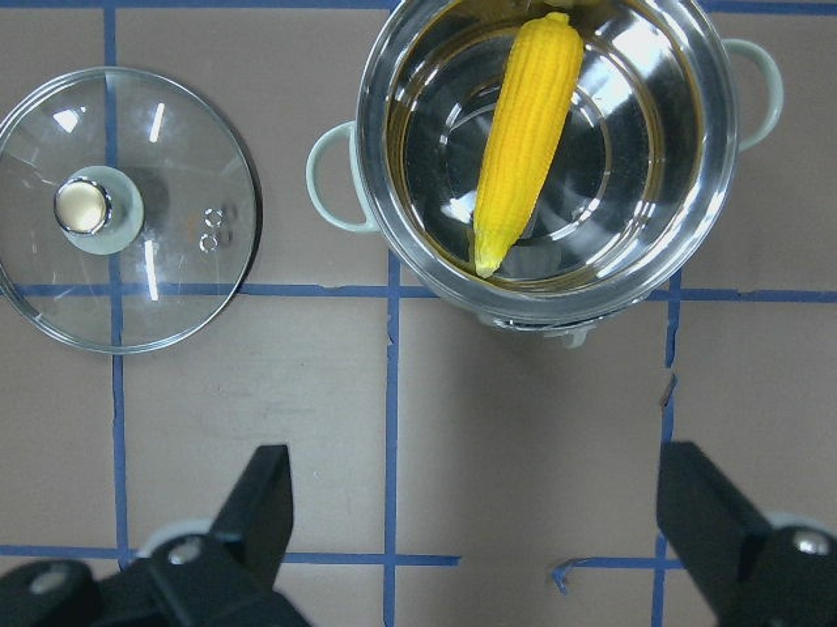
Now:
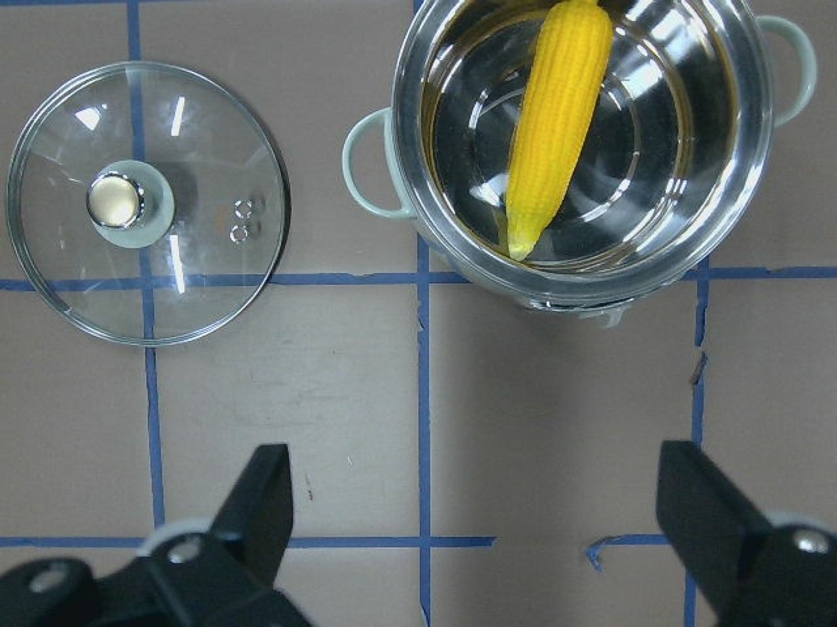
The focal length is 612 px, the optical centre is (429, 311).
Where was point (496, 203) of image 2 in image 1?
[465, 219]
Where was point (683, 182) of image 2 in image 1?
[652, 204]
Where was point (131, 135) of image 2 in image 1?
[104, 140]
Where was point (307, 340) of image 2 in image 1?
[276, 351]
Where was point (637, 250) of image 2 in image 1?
[604, 269]
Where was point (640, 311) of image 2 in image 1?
[608, 331]
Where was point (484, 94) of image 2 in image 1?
[456, 109]
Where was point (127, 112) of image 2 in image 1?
[101, 117]
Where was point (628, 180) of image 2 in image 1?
[598, 200]
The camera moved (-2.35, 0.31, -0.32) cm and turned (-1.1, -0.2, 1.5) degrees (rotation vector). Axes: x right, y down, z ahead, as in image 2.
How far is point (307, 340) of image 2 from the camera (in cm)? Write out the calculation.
Match in image 1: (276, 351)
Lens distortion: small
With the camera's turn undone = (276, 351) rotated by (1.1, 0.2, -1.5) degrees = (279, 343)
Shift in x = 279 - 307 = -28 px
Pixels from centre = 279 - 429 = -150 px
Depth = (focal length * move right - pixels from centre * move ahead) / shift = (612 * (-2.35) - (-150) * (-0.32)) / (-28) = (-1438.2 - 48) / (-28) = -1486.2 / (-28) = 53.1 cm
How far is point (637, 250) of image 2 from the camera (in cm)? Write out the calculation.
Match in image 1: (604, 269)
Lens distortion: small
With the camera's turn undone = (604, 269) rotated by (1.1, 0.2, -1.5) degrees = (605, 253)
Shift in x = 605 - 637 = -32 px
Pixels from centre = 605 - 429 = 176 px
Depth = (focal length * move right - pixels from centre * move ahead) / shift = (612 * (-2.35) - 176 * (-0.32)) / (-32) = (-1438.2 - (-56.32)) / (-32) = -1381.88 / (-32) = 43.2 cm
